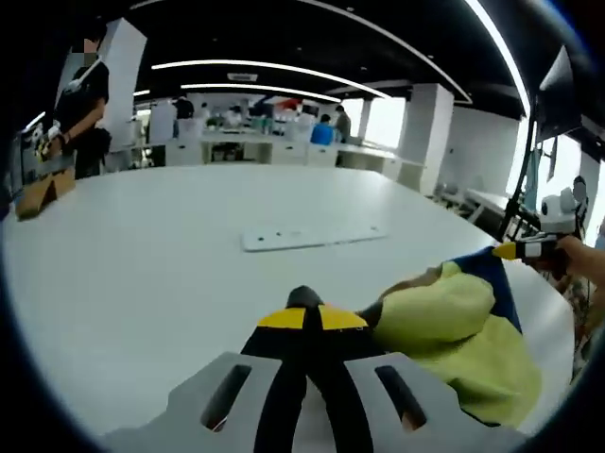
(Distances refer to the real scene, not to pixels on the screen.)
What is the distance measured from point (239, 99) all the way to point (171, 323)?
673.8 centimetres

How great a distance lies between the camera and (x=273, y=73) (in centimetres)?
468.0

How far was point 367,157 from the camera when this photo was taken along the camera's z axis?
2.988m

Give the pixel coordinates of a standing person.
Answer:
(80, 104)

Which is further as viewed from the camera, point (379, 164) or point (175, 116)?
point (379, 164)

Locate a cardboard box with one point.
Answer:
(38,189)

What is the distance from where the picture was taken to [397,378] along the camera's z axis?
0.047 meters

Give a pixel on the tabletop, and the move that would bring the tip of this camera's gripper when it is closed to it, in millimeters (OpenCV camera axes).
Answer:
(142, 274), offset (-218, 18, 62)

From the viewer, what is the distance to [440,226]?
0.487 meters

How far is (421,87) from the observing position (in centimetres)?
321.2

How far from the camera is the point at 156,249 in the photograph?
236mm

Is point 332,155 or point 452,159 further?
point 452,159

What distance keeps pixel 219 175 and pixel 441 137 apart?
14.798 ft

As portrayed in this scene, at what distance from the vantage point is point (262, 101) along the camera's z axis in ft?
17.659

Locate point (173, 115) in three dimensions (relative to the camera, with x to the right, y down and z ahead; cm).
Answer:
(-141.1, -108.9, 148.4)

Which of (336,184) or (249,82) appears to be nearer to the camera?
(336,184)

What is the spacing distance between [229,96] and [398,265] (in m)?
6.779

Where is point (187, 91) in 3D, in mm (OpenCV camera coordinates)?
(-3960, -4195, 4503)

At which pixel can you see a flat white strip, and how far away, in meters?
[312,236], 0.342 meters

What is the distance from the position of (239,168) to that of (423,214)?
660 millimetres

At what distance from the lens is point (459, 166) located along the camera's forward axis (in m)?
3.666
